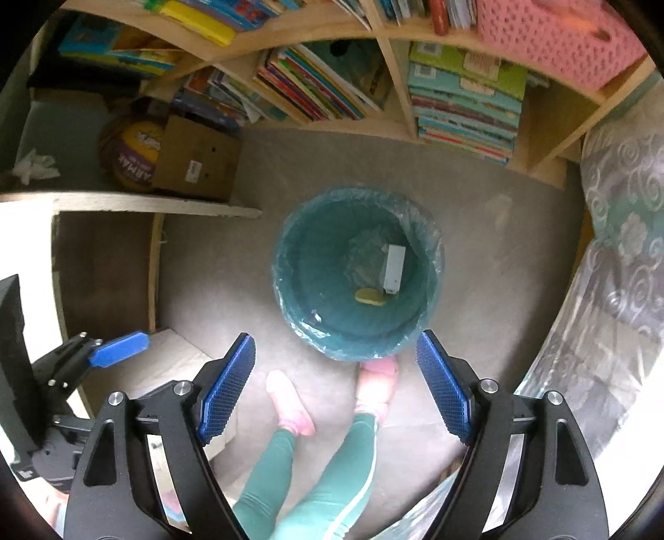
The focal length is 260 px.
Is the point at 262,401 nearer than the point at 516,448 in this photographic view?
No

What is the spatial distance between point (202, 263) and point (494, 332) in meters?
0.907

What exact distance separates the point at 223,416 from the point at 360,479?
41.5 centimetres

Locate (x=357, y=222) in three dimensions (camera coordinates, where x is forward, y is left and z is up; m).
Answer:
(0.491, -0.043, 0.095)

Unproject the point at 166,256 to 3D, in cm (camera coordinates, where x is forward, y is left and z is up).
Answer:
(88.1, 69.5, 6.3)

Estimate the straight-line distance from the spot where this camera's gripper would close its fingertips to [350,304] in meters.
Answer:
0.399

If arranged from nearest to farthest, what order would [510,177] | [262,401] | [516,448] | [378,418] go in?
[516,448], [510,177], [378,418], [262,401]

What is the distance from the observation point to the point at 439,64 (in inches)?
10.71

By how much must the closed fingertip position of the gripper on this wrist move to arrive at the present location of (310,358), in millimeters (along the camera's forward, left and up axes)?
(556, 70, -207)

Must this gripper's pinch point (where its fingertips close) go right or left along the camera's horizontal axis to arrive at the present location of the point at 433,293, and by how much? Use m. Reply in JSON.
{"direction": "right", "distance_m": 0.120}

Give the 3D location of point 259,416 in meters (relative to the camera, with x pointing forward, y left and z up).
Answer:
(0.789, 0.276, -0.524)

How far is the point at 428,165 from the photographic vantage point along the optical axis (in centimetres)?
52.7

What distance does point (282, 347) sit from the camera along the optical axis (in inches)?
28.12

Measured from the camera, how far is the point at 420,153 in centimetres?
52.9

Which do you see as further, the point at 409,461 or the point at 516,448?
the point at 409,461

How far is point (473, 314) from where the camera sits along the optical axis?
0.525 metres

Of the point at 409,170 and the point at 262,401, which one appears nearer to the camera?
the point at 409,170

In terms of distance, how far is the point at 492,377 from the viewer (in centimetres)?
51.3

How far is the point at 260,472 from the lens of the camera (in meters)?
0.437

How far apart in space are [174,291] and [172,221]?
28.1cm

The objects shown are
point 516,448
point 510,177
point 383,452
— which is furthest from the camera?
point 383,452

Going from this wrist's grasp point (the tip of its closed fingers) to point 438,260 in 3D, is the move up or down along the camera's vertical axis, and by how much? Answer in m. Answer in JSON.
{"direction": "up", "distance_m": 0.049}

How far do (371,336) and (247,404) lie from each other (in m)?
0.675

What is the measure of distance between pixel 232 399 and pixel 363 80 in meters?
0.612

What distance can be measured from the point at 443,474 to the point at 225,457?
3.275 feet

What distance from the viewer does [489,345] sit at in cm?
51.3

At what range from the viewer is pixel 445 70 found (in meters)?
0.279
